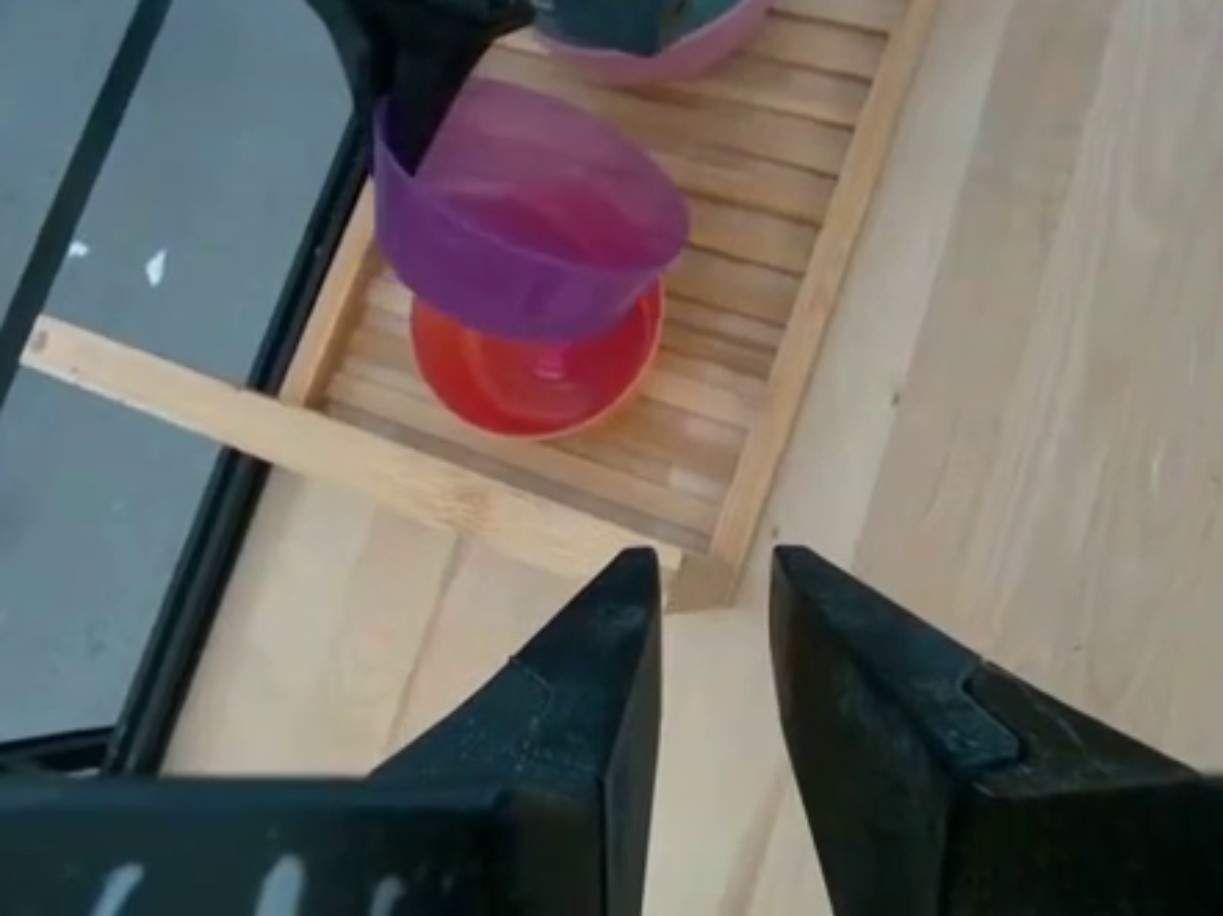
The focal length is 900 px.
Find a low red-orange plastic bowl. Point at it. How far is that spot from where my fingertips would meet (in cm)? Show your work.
Where the fingertips would meet: pixel (726, 583), depth: about 11.0 cm
Low red-orange plastic bowl: pixel (535, 372), depth: about 44.1 cm
Ahead = object depth - fingertip depth = 44.1 - 11.0 = 33.1 cm
Right of the fingertips: about -6.3 cm
Down from the fingertips: about -4.6 cm
Distance = sqrt(ahead^2 + right^2 + down^2) = sqrt(33.1^2 + (-6.3)^2 + (-4.6)^2) = 34.0 cm
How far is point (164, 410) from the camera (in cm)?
30.5
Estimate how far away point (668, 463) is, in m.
0.43
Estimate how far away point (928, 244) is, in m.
0.43
